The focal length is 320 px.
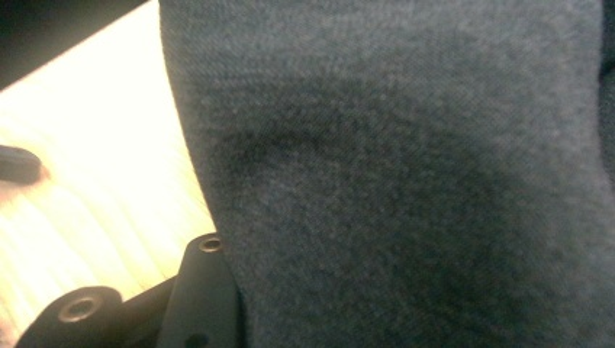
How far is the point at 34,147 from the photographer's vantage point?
8.56 inches

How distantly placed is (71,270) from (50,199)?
5.5cm

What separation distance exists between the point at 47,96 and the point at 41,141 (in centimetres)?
4.8

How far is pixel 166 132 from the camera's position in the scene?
209 millimetres

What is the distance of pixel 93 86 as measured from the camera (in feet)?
0.798

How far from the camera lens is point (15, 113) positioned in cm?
23.8

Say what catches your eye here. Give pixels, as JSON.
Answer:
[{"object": "garment", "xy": [406, 174]}]

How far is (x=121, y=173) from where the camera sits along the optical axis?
7.72 inches

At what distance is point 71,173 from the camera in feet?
0.659

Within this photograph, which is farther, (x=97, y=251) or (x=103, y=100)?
(x=103, y=100)

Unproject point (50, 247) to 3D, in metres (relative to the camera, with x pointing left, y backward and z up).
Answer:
(0.143, -0.175, -0.041)

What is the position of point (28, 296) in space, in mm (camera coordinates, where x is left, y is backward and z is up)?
(143, -161, -63)

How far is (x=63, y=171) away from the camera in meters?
0.202

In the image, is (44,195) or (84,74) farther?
(84,74)

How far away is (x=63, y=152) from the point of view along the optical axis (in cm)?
21.1

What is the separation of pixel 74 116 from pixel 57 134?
17 millimetres

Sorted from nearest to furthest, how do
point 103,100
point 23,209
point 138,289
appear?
point 138,289
point 23,209
point 103,100

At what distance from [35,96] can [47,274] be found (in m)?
0.159
